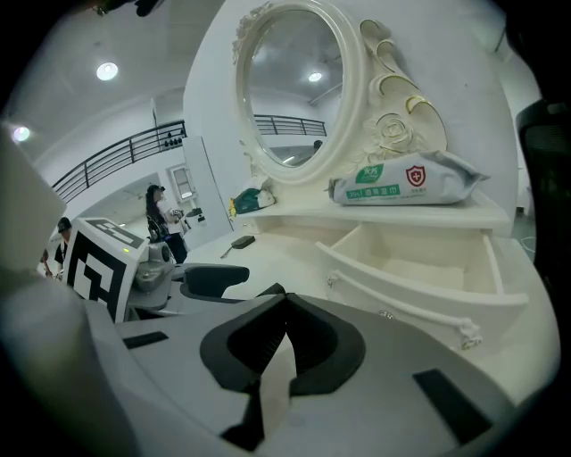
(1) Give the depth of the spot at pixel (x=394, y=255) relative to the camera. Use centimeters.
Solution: 15.4 cm.
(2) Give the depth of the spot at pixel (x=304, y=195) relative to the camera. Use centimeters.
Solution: 39.5 cm.
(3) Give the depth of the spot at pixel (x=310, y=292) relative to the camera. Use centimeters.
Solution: 17.4 cm.
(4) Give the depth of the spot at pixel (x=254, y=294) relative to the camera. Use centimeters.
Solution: 20.5 cm.
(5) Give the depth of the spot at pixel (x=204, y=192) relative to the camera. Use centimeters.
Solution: 147.7 cm.
